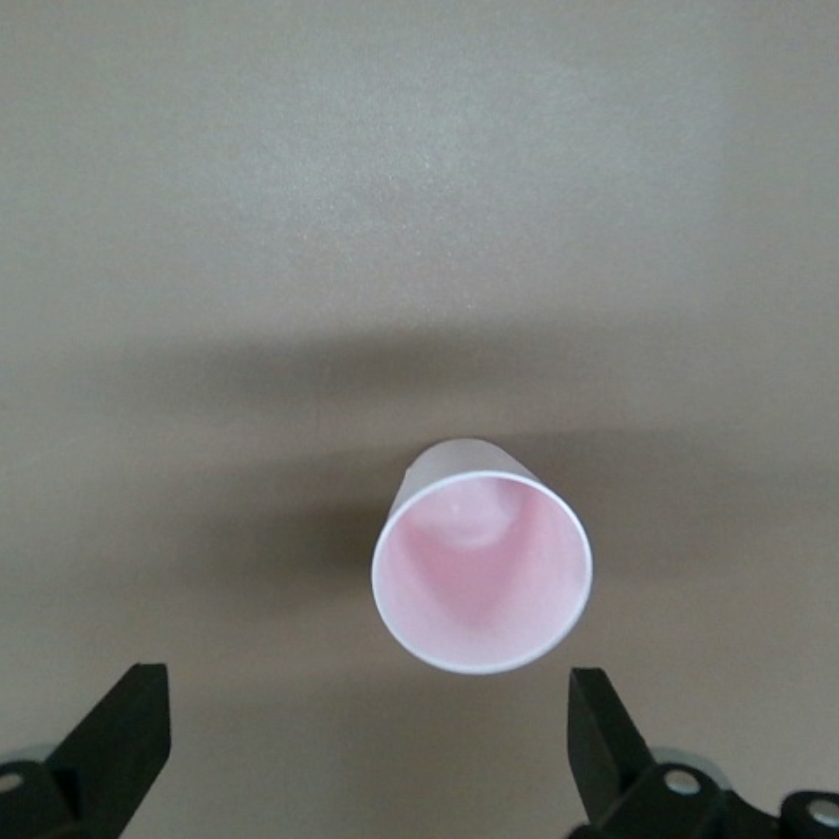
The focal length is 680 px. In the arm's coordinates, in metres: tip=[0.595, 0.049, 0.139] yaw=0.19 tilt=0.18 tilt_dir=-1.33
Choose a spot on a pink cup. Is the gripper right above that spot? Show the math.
Pink cup: pixel (497, 542)
Going straight down, the gripper lands at: (387, 473)
Error right in the image: about 0.049 m
Error up in the image: about -0.031 m
Image right, in the arm's axes = (cos(yaw), sin(yaw)) = (cos(0.19), sin(0.19)) = (0.982, 0.189)
Image up, in the arm's axes = (-sin(yaw), cos(yaw)) = (-0.189, 0.982)
Move = error right * image right + error up * image up = 0.049 * (0.982, 0.189) + (-0.031) * (-0.189, 0.982) = (0.054, -0.021) m
Goal = tip + move = (0.595, 0.049) + (0.054, -0.021) = (0.649, 0.028) m
Length of the move = sqrt(0.054^2 + (-0.021)^2) = 0.058 m
Lined up (within 0.02 m)? 0.058 >= 0.02, so no
